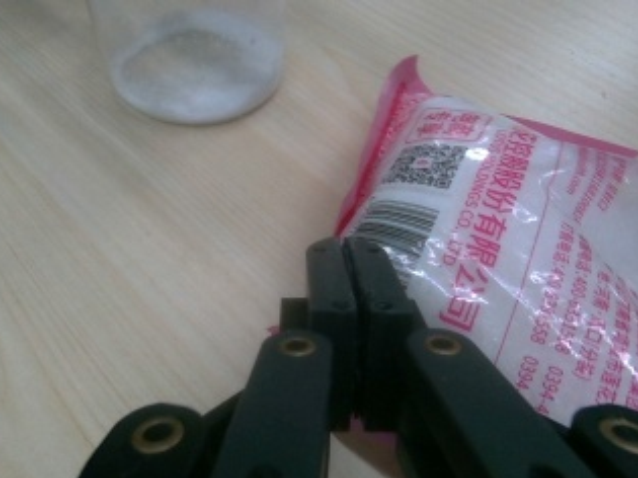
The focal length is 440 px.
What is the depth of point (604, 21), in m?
0.278
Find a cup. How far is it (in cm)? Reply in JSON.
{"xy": [205, 61], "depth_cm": 18.1}
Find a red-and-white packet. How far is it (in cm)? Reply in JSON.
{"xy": [553, 237], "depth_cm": 12.1}
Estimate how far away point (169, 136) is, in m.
0.187
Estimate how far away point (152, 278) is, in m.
0.151
